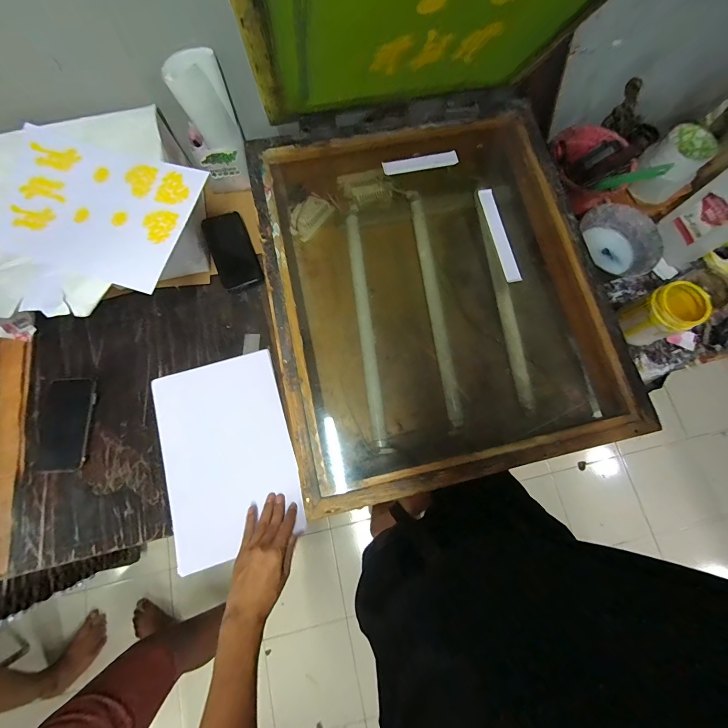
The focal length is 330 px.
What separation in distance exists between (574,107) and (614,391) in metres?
0.76

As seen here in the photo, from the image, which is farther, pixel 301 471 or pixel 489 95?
pixel 489 95

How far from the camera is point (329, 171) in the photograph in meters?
0.65

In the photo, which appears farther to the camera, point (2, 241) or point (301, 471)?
point (2, 241)

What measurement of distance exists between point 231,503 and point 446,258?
62.1 centimetres

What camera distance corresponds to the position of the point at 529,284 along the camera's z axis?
0.64 metres

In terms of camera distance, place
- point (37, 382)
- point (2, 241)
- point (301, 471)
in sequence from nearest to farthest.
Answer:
point (301, 471), point (2, 241), point (37, 382)

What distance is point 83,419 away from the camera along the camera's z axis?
583 mm

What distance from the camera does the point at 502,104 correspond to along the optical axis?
0.59 m

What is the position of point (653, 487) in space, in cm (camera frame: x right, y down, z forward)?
(120.5, 51.2, 138.0)

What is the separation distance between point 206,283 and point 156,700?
85.6 cm

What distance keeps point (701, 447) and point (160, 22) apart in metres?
2.11

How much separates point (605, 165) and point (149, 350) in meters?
0.94

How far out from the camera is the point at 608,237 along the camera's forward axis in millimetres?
665

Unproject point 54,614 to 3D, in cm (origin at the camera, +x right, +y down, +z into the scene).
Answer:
(-110.5, 89.2, 118.1)

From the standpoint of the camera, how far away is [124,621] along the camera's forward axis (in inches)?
45.92

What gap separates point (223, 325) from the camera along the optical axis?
2.098ft

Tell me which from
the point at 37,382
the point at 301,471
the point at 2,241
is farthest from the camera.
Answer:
the point at 37,382

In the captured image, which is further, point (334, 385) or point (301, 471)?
point (334, 385)

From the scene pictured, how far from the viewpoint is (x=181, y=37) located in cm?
59.1

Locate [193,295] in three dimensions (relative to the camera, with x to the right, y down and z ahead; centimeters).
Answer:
(-34.3, -13.7, 66.5)

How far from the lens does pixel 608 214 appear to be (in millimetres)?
649

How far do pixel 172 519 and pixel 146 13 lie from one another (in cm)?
84.4
